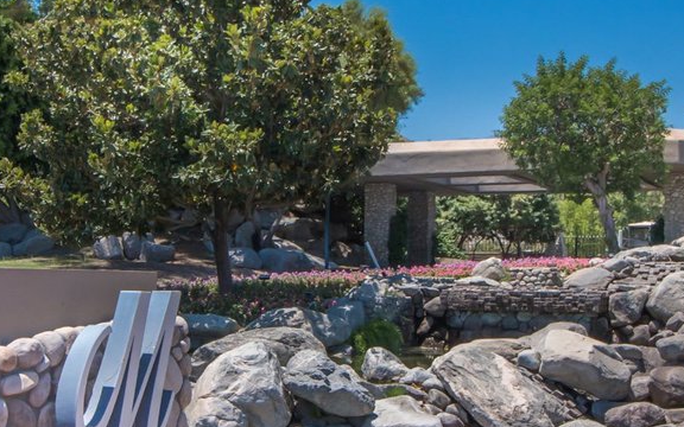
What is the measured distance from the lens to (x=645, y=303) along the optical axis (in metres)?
21.9

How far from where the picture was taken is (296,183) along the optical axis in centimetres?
1915

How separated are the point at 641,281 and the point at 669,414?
5.86 meters

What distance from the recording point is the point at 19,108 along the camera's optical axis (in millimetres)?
30959

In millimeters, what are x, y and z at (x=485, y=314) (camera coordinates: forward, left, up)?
(23968, -3050, -2212)

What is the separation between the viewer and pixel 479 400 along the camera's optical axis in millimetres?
14245

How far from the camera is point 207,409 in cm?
1082

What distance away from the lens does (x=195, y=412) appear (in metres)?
10.8

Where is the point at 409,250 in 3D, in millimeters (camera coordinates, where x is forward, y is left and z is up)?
(38134, -2275, -1312)

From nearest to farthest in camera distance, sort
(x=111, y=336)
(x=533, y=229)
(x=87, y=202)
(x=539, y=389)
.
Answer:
(x=111, y=336) → (x=539, y=389) → (x=87, y=202) → (x=533, y=229)

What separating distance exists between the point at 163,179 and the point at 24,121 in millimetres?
3878

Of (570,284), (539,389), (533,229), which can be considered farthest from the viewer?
(533,229)

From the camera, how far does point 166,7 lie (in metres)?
20.1

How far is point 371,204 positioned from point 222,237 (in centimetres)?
1690

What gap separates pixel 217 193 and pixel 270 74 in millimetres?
2292

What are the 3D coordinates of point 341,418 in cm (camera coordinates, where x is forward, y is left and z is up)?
(1228, 1, -233)

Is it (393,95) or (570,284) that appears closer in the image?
(570,284)

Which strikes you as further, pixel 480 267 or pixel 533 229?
pixel 533 229

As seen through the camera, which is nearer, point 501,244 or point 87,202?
point 87,202

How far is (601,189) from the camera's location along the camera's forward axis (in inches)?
1317

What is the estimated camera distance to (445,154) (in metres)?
33.9

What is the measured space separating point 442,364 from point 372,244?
21333 mm

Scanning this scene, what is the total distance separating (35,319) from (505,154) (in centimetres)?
2810
